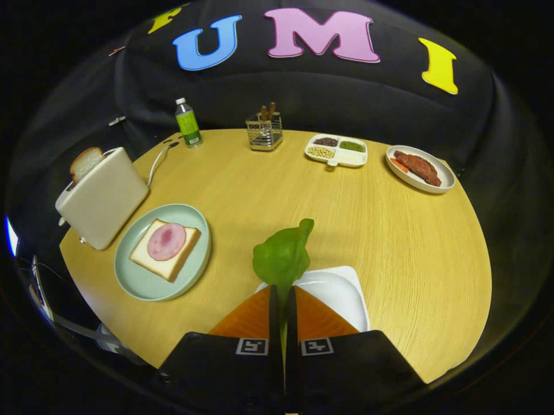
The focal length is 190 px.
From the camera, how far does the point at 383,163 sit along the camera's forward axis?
41.7cm

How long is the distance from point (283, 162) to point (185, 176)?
0.874 feet

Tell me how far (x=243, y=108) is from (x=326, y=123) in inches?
12.77

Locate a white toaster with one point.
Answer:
(104, 198)

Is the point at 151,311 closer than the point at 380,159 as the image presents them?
Yes

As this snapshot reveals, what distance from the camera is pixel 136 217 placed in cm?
36.1

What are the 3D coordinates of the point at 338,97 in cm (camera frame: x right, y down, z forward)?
(19.7, -42.5, 50.2)

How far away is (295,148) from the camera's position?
0.513m

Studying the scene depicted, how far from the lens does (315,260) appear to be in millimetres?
261

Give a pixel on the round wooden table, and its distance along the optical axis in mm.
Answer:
(401, 242), 255 mm

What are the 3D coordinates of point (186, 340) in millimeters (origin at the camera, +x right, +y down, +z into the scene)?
(-44, 70, 58)

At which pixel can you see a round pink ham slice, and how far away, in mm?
[166, 241], 263 mm

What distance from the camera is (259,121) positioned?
0.438m

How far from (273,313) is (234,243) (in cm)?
21.1

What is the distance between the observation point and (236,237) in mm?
309

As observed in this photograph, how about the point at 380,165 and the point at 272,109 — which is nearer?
the point at 272,109

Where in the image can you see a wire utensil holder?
(264, 131)

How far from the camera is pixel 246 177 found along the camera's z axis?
0.432 meters

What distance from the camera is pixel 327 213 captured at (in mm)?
325

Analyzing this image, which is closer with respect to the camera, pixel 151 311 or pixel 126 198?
pixel 151 311

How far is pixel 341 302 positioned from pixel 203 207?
317 mm

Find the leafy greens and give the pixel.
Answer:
(284, 255)

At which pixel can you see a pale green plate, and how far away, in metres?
(142, 283), 0.227 metres
